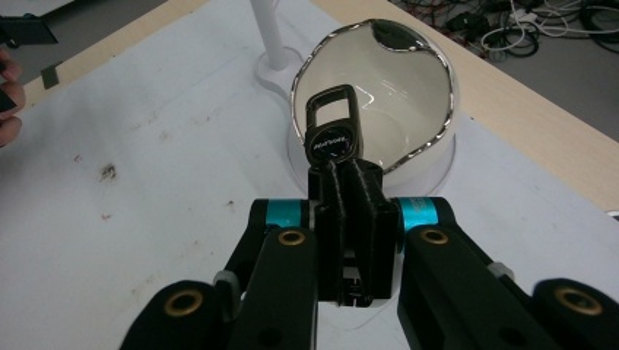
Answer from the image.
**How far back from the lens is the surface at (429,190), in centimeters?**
28.5 cm

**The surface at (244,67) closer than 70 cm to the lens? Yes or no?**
yes

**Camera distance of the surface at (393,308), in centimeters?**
25.7 cm

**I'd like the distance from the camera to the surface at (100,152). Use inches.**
14.7 in

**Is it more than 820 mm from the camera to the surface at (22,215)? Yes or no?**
no

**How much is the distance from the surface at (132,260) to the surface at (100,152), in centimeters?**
14.9 cm

